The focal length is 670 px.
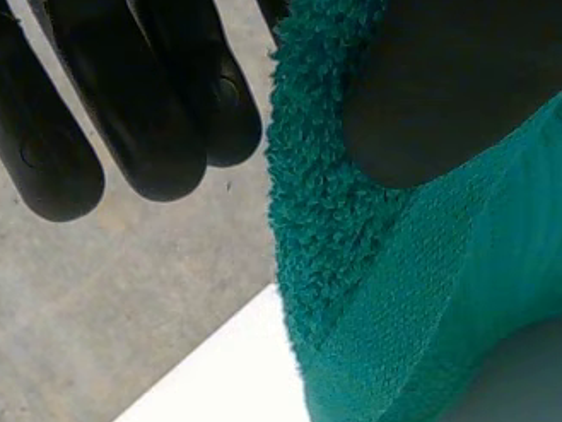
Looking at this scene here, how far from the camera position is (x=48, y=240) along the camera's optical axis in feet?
2.01

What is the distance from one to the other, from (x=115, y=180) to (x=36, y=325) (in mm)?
156

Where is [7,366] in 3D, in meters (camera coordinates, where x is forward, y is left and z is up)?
(0.617, 0.259, -0.147)

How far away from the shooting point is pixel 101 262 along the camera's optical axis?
24.66 inches

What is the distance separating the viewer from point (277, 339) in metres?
0.53

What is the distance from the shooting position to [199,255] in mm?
647

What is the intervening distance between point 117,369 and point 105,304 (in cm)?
6.6

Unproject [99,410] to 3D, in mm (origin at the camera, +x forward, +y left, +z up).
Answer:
(641, 176, -194)

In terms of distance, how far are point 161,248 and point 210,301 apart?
72mm

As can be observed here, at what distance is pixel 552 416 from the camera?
26.6 cm

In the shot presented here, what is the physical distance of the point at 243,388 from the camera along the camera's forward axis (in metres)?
0.50

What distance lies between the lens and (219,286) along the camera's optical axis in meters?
0.65

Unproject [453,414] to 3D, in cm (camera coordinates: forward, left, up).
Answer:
(30.2, -7.6, -9.0)

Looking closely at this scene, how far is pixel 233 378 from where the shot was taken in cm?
52.5

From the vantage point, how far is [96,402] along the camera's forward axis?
640 millimetres
